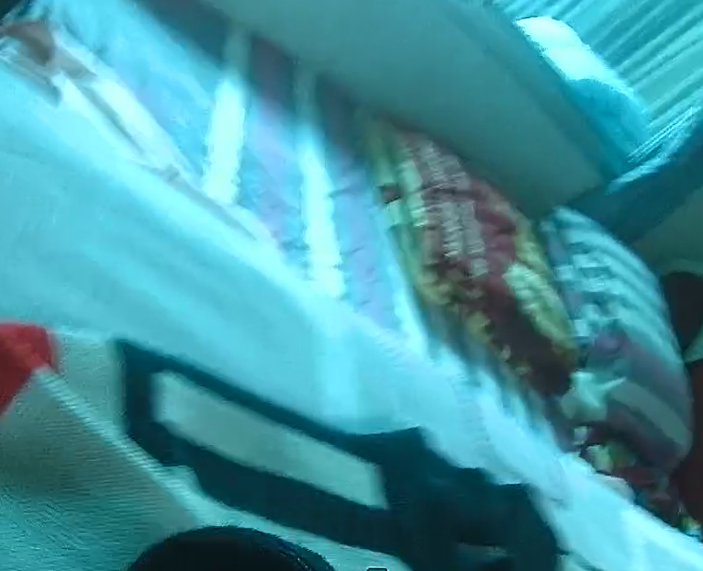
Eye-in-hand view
**How much deeper does the spot at (397, 498) sit in the image than the spot at (268, 456) (inches)?**
1.5 inches

**Find the depth of the spot at (148, 263). Give it in inches.**
9.2 inches

**How far away does the spot at (438, 343) sit from the point where this was shot (inches)?**
46.7 inches

**The spot at (58, 139) — depth (inches)?**
9.5 inches

